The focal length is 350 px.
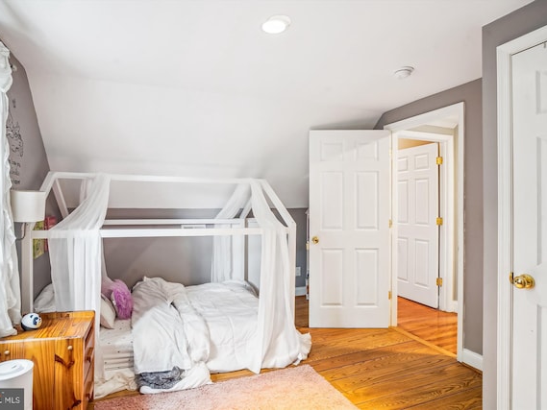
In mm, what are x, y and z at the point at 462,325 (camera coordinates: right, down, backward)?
(1505, 964, -2785)

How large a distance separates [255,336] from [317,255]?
3.61 feet

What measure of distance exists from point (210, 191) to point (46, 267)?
5.56 ft

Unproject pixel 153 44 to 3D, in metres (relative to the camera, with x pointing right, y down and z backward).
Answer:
(-0.71, -0.95, -2.03)

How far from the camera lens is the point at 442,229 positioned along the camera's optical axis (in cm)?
416

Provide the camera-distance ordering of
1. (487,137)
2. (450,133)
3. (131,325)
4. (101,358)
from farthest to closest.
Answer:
1. (450,133)
2. (131,325)
3. (101,358)
4. (487,137)

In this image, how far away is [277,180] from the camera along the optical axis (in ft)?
13.1

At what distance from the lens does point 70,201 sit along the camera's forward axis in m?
3.49

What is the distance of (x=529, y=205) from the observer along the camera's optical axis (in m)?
1.71

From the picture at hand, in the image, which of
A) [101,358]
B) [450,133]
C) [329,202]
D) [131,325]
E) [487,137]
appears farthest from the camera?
[450,133]

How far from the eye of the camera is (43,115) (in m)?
2.73

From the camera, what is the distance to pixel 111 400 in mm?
2167

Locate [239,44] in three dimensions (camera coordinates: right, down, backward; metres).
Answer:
(-0.20, -0.95, -2.03)

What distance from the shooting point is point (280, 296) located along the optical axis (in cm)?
274

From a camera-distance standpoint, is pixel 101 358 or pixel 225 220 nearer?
pixel 101 358

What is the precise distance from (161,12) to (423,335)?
3406 mm

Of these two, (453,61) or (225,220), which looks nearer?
(453,61)

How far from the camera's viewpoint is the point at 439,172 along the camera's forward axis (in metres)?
4.19

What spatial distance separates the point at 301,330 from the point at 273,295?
36.1 inches

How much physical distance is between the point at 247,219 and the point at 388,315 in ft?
5.77

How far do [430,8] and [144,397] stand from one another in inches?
109

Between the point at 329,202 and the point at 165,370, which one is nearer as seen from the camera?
the point at 165,370

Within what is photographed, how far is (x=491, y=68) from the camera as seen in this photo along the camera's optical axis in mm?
1878
